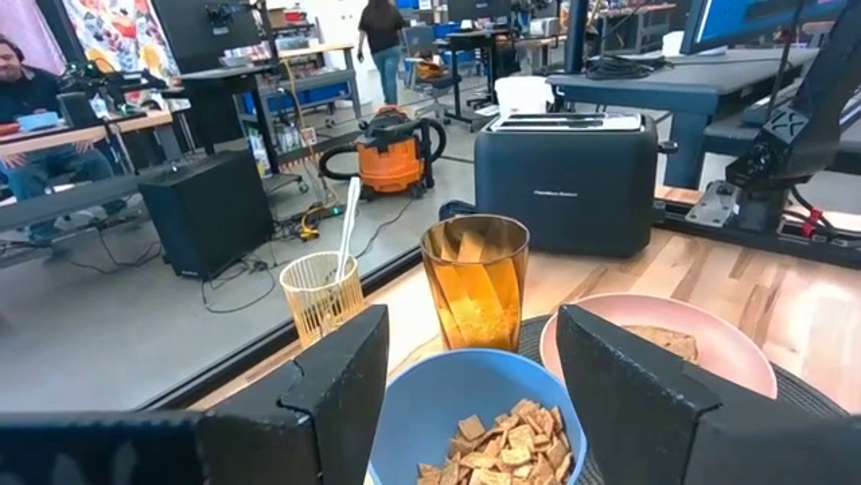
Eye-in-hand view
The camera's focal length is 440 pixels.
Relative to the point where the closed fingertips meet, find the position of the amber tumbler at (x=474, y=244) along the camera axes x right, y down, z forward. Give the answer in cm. [2.6, -2.1, 29.3]
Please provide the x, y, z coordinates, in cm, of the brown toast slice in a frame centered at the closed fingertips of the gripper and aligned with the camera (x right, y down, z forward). [24.0, 7.4, 33.6]
